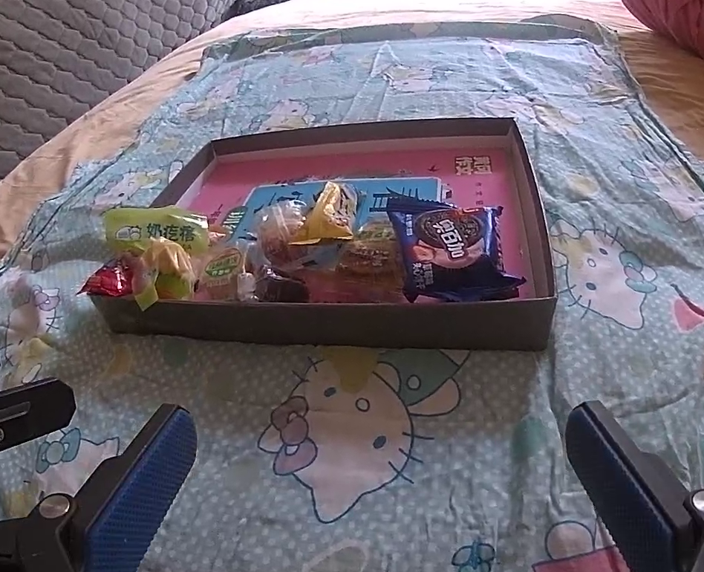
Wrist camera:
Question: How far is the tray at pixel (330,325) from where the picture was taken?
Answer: Approx. 24.6cm.

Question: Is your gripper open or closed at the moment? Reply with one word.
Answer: Open

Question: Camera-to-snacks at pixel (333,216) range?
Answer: Approx. 27.4cm.

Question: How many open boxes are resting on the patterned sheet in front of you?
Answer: Just one

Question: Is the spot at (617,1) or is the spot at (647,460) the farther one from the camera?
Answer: The spot at (617,1).

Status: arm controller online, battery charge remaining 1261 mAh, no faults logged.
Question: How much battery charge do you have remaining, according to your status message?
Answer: 1261 mAh

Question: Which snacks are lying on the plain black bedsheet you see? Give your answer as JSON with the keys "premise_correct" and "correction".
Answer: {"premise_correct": false, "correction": "The sheet isn't plain black; it is light blue-green with a cartoon cat pattern, and the snacks are in a box on top of it."}

